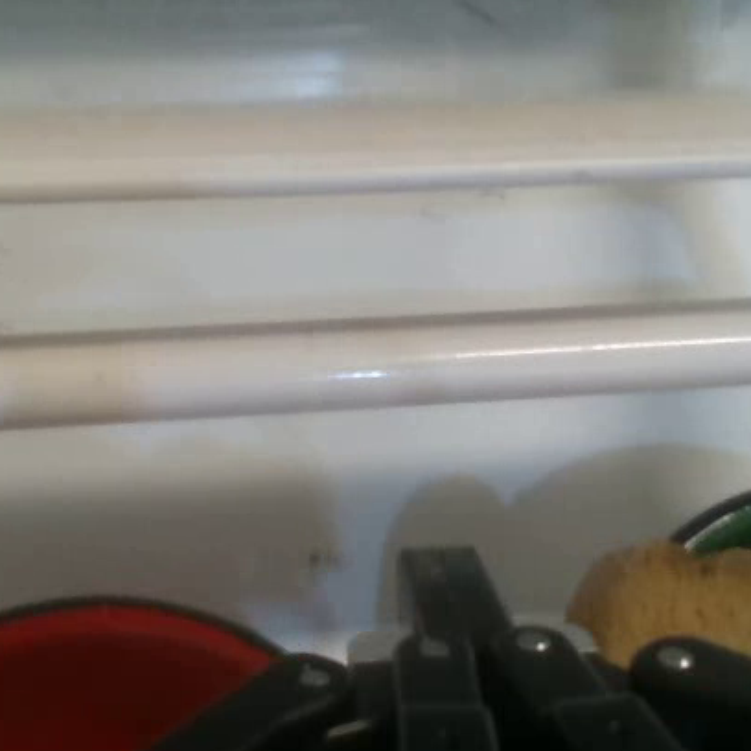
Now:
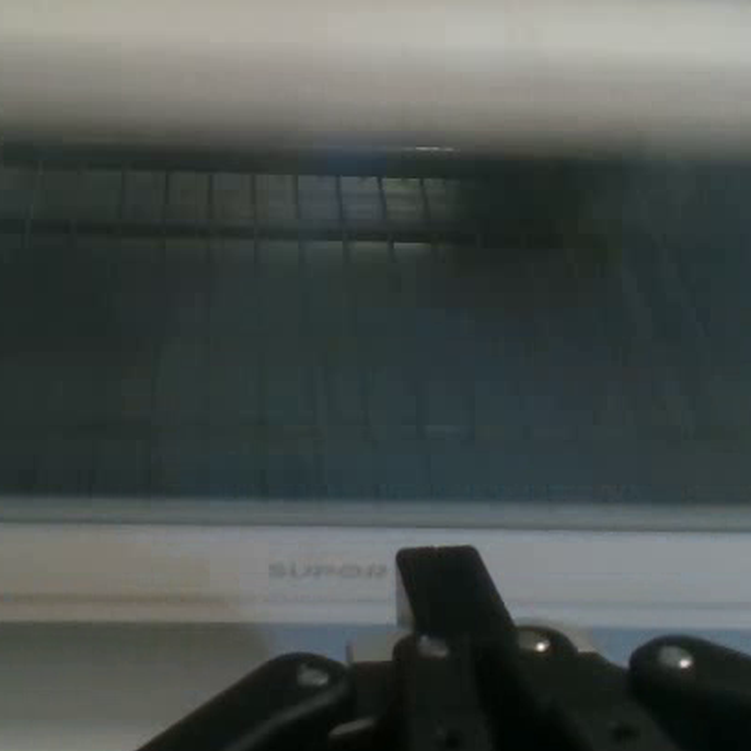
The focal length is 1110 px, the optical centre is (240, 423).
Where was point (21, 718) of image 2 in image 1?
out of view
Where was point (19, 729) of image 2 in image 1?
out of view
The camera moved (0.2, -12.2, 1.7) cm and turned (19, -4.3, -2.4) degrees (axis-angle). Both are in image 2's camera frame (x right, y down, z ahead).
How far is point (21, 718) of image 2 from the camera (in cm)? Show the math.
Same point in image 1: out of view, so can't triangulate
Estimated depth ≈ 42.6 cm
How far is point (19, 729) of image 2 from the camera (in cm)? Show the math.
Same point in image 1: out of view, so can't triangulate
Estimated depth ≈ 42.3 cm
